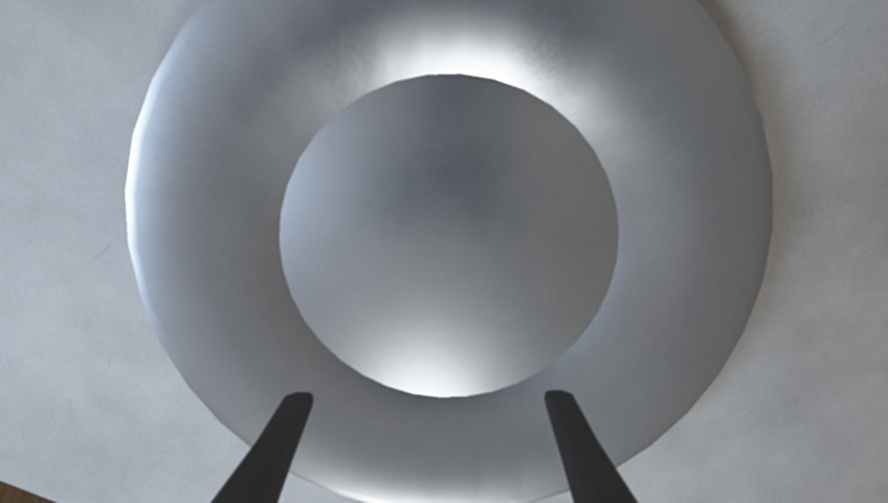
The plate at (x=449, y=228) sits 7 cm from the gripper's fingertips.
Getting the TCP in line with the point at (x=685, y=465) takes 10 cm right and 8 cm down.
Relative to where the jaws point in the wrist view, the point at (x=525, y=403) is 5 cm down.
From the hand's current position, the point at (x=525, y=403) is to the right.
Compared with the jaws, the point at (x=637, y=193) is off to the right.
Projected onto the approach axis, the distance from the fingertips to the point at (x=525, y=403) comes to 6 cm.
